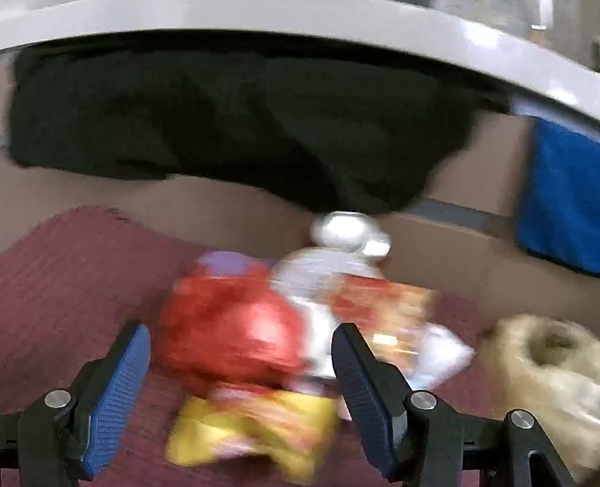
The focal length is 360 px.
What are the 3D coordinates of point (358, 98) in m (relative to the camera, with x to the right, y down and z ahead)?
(0.066, -0.151, 0.359)

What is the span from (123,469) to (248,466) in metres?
0.086

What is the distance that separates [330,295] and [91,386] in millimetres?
249

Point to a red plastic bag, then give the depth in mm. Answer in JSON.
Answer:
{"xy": [233, 335], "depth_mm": 246}

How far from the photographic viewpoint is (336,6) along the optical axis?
322 millimetres

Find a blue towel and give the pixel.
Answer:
(592, 205)

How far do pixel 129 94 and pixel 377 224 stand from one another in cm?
35.0

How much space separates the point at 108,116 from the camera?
0.399 metres

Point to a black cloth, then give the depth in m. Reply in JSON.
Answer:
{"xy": [227, 117], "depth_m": 0.381}

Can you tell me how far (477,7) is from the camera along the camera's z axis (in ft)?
2.438

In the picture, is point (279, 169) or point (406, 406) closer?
point (406, 406)

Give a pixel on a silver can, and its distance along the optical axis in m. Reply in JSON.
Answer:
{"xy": [347, 232], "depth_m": 0.354}

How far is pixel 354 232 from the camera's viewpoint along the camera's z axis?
35.6 centimetres

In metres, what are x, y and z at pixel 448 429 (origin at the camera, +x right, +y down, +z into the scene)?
(0.035, 0.041, 0.069)

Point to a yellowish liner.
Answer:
(562, 382)

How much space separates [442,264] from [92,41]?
0.552 m

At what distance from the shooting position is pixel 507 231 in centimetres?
42.2

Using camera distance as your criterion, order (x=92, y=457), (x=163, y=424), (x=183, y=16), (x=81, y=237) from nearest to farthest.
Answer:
(x=92, y=457), (x=163, y=424), (x=183, y=16), (x=81, y=237)

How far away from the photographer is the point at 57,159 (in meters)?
0.413

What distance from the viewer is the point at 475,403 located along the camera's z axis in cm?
30.2

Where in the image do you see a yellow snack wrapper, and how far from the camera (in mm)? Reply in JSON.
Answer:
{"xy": [255, 435], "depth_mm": 209}

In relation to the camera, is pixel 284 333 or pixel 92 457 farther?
pixel 284 333

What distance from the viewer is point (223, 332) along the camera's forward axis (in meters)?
0.247
